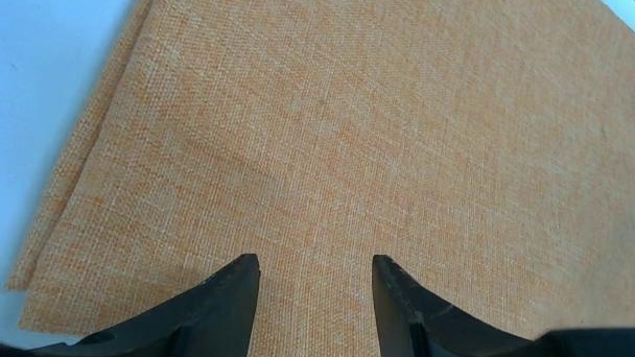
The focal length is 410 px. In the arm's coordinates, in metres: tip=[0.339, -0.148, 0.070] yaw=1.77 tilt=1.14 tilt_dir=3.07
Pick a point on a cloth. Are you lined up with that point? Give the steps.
Cloth: at (457, 120)
Going straight down, the gripper lands at: (270, 271)
Gap right in the picture ≈ 0.131 m
Gap up in the picture ≈ 0.104 m
Picture right, in the arm's axes = (cos(yaw), sin(yaw)) = (cos(1.77), sin(1.77)) = (-0.198, 0.980)
Picture up, in the arm's axes = (-sin(yaw), cos(yaw)) = (-0.980, -0.198)
Move = gap right × picture right + gap up × picture up = 0.131 × (-0.198, 0.980) + 0.104 × (-0.980, -0.198) = (-0.128, 0.108) m
New position = tip + move = (0.339, -0.148) + (-0.128, 0.108) = (0.211, -0.040) m
Length of the move = √((-0.128)² + 0.108²) = 0.167 m
Lined up (within 0.02 m)? 0.167 ≥ 0.02, so no
